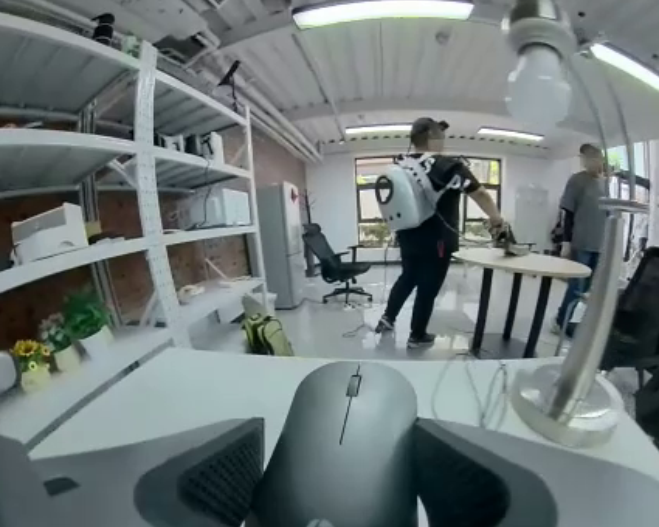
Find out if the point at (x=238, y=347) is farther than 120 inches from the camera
nope
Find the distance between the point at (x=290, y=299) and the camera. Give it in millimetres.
~2827 millimetres
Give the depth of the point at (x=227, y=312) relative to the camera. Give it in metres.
~2.350 metres
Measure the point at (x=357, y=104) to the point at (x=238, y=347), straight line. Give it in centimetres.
~360.5 centimetres
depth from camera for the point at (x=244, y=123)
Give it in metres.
~1.688 metres
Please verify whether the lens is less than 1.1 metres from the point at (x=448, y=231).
nope
